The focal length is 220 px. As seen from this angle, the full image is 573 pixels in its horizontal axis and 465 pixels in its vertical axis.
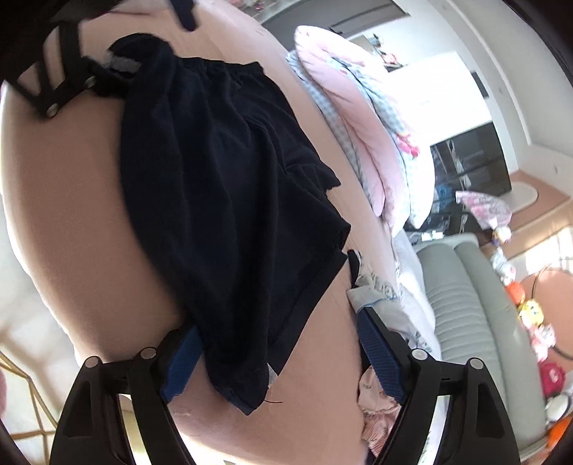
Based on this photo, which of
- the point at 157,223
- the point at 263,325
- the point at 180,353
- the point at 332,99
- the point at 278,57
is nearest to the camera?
the point at 180,353

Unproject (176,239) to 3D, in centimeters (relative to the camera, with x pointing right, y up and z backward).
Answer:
(-5.3, 0.4, -9.8)

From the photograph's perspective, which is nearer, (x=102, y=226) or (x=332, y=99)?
(x=102, y=226)

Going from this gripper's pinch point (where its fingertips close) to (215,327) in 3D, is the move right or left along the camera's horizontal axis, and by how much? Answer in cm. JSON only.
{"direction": "left", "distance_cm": 3.7}

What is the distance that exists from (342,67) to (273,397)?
1012mm

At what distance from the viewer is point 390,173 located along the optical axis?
2.377ft

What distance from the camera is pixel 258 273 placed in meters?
0.13

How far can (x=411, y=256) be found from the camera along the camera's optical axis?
1.02 m

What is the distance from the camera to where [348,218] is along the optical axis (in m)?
0.42

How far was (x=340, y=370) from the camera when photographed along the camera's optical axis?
0.656ft

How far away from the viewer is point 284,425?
0.12 m

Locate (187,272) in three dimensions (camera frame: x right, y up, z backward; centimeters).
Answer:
(-4.8, -1.2, -9.8)

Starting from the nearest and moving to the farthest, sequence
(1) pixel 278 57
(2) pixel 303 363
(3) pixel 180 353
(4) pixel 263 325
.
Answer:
1. (3) pixel 180 353
2. (4) pixel 263 325
3. (2) pixel 303 363
4. (1) pixel 278 57

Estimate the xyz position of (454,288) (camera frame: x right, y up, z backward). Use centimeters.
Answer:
(92.3, -22.2, -95.1)

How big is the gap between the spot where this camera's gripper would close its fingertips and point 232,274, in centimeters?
3.9

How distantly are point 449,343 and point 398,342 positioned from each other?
0.99 meters

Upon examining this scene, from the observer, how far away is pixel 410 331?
9.30 inches

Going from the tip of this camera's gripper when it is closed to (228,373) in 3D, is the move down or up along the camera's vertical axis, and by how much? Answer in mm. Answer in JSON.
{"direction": "down", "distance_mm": 27}

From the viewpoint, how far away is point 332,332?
21.4 cm

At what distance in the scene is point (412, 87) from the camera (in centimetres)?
139.3

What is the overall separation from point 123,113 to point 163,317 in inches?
5.05

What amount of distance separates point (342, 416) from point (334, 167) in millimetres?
496

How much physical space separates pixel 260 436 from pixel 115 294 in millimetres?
116

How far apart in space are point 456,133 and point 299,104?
203.0 centimetres

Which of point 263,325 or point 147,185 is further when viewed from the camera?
point 263,325

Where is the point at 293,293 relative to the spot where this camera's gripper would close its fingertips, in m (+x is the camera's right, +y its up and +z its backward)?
(0.004, 0.000, -0.046)
